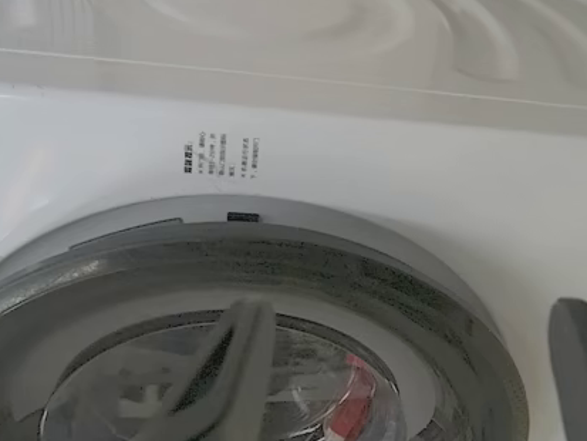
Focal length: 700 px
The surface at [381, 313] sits 18.7 inches from the camera.
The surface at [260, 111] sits 17.7 inches from the camera.
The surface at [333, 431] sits 28.4 inches from the camera.
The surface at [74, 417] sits 23.3 inches from the camera.
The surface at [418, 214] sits 19.3 inches from the camera.
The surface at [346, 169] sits 18.5 inches from the camera.
